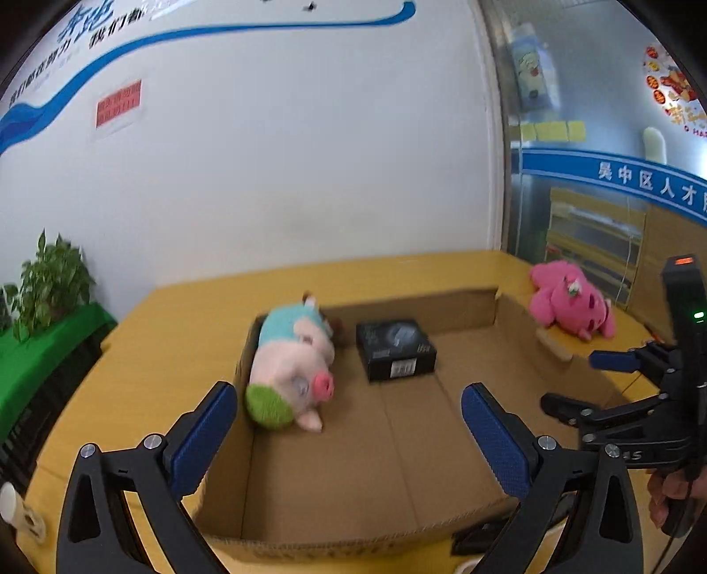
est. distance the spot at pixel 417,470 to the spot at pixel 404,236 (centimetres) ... 80.4
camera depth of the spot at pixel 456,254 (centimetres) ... 92.5
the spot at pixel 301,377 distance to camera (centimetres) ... 29.2
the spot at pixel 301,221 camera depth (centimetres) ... 84.0
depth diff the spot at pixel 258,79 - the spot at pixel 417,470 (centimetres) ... 36.0
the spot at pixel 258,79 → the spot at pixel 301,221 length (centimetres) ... 52.3
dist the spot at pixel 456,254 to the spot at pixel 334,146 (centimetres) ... 56.4
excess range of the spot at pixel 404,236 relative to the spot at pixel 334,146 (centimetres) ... 16.9
